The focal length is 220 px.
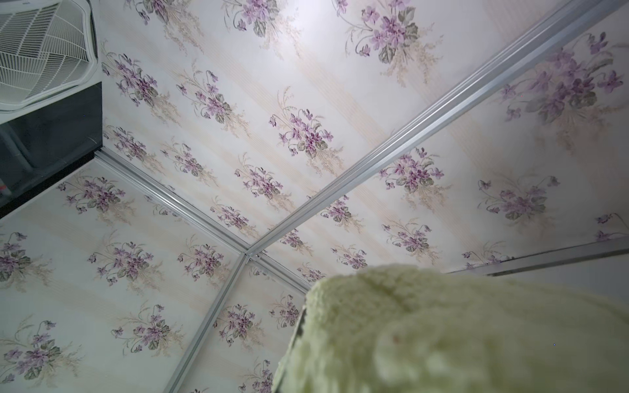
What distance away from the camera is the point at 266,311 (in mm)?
833

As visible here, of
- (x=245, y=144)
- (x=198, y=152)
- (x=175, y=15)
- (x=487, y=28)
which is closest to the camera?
(x=487, y=28)

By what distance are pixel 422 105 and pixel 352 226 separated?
1.120ft

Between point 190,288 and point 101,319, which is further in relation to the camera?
point 190,288

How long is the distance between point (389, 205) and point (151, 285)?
2.373 ft

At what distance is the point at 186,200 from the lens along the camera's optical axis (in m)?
0.775

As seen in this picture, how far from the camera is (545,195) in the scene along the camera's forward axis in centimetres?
41.6

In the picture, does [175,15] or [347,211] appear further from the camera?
[347,211]

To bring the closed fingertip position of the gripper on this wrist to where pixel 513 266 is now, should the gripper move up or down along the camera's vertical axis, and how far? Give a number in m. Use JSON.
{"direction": "down", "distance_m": 0.098}

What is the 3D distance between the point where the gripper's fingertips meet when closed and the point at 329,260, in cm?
69.5

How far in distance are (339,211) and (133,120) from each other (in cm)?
60.3

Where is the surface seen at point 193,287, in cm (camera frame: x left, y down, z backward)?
(40.1, 28.1, -72.3)

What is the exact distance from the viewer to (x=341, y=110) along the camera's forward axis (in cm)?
42.1

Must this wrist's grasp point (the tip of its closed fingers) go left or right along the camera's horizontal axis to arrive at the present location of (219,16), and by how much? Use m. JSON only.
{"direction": "left", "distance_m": 0.168}

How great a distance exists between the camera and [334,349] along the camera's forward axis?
0.204 ft

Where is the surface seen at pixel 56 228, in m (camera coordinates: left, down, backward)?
(0.691, 0.083, -0.587)

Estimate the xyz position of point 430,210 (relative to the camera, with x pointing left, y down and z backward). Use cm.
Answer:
(-26.5, 3.1, -50.7)

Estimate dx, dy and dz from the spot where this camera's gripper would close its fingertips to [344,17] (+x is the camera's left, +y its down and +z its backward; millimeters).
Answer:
(-43, -300, -234)

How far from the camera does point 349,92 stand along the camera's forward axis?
1.299 ft

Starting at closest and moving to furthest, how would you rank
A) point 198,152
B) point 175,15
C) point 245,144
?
point 175,15 < point 245,144 < point 198,152

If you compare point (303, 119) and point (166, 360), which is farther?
point (166, 360)

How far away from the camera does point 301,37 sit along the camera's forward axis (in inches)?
14.32

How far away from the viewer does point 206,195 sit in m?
0.727

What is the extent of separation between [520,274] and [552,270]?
0.170 ft

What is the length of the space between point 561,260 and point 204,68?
0.806 meters

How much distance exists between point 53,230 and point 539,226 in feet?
3.831

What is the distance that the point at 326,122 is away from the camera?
0.447 metres
